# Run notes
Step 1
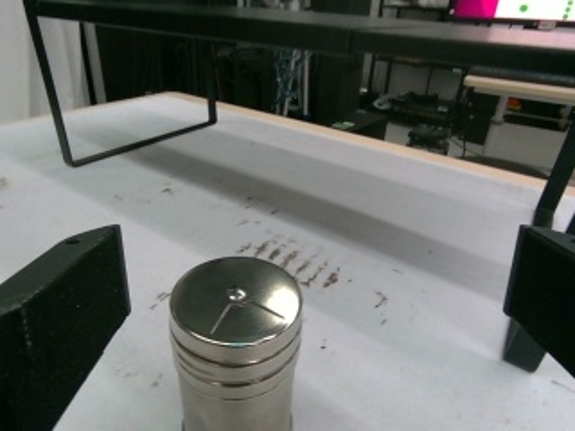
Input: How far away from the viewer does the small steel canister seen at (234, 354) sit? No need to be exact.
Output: 10 cm
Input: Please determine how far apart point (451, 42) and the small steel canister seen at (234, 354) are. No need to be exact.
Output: 15 cm
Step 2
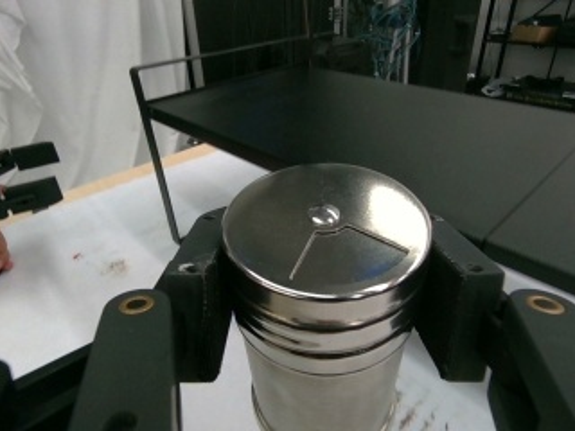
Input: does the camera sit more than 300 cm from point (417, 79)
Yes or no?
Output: No
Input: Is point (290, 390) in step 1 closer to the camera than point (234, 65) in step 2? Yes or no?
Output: Yes
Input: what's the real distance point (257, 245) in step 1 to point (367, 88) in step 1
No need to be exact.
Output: 315 cm
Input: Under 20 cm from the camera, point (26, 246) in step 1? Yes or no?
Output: No
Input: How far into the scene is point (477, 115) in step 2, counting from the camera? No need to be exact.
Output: 29 cm
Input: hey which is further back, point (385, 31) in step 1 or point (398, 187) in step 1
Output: Point (398, 187) in step 1
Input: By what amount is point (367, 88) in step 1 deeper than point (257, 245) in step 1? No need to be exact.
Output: 290 cm
